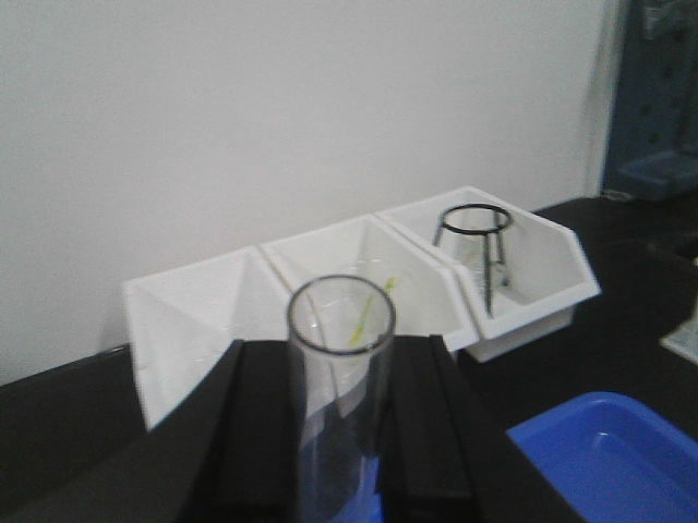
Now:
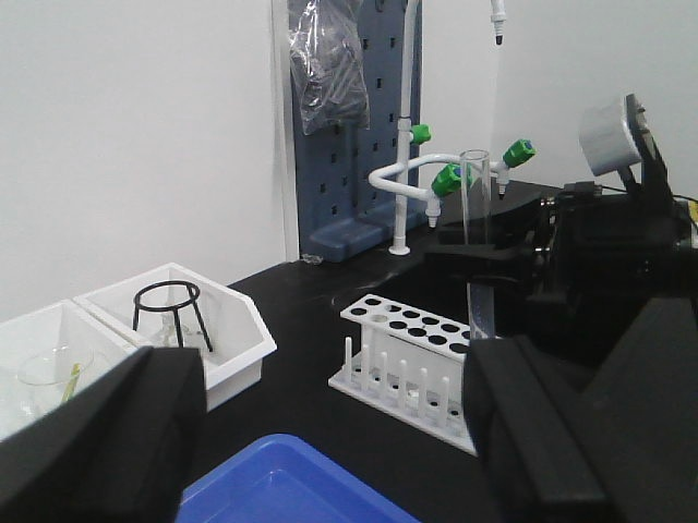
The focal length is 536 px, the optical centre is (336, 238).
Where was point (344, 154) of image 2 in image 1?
[678, 67]
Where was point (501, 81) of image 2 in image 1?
out of view
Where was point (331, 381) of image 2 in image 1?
[666, 342]
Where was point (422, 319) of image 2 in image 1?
out of view
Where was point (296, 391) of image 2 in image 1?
[618, 347]
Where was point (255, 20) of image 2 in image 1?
out of view
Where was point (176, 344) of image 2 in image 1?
[479, 273]
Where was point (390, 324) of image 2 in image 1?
out of view
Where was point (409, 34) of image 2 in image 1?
out of view
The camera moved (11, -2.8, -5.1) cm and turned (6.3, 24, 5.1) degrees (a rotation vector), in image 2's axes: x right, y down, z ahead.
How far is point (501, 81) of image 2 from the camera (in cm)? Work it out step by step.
In image 1: out of view, so can't triangulate
Depth ≈ 159.8 cm
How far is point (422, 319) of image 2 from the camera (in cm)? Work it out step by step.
In image 1: out of view, so can't triangulate
Depth ≈ 69.4 cm
